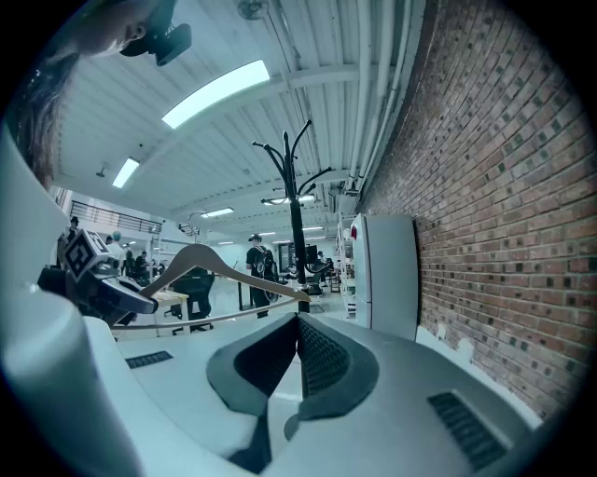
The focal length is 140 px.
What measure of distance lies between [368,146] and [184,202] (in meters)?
4.631

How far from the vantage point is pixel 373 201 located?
2506 mm

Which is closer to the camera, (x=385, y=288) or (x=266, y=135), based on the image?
(x=385, y=288)

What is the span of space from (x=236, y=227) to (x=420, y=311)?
470.1 cm

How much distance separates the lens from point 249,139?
1.748 m

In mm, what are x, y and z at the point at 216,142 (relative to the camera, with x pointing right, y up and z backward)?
(-1227, 1472, -1675)

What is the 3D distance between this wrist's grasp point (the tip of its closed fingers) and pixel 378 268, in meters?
1.334

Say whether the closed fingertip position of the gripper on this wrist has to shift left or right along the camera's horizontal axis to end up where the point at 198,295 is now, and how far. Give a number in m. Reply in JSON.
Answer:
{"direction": "left", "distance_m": 1.339}

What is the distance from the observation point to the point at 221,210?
3334 mm

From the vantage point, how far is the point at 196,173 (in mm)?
2304

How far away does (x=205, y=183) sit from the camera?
2.712 metres

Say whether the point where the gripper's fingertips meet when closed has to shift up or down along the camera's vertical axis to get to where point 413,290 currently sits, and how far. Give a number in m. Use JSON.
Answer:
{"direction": "down", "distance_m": 0.426}

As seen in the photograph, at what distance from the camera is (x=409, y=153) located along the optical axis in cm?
108.8

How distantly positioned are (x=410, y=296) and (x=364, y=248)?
0.682 m

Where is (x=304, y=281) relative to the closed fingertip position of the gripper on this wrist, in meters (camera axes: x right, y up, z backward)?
(0.029, -0.122, -0.479)

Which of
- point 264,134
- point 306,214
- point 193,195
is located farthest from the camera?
point 306,214

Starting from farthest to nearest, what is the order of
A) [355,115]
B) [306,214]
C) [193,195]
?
[306,214] → [193,195] → [355,115]

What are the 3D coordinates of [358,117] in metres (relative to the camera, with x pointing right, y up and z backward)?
(0.630, 1.308, -1.153)

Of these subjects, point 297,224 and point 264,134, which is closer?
point 297,224

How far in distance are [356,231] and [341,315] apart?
188.2cm

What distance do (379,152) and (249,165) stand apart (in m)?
2.191

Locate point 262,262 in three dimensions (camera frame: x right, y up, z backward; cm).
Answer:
(-62.8, -37.0, -235.7)

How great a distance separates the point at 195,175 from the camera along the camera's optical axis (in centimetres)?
234.1

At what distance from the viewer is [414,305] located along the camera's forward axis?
3.549 ft

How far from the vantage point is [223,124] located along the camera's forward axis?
4.601ft

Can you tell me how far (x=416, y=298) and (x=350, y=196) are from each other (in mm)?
2674

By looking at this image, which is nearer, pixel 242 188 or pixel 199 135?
pixel 199 135
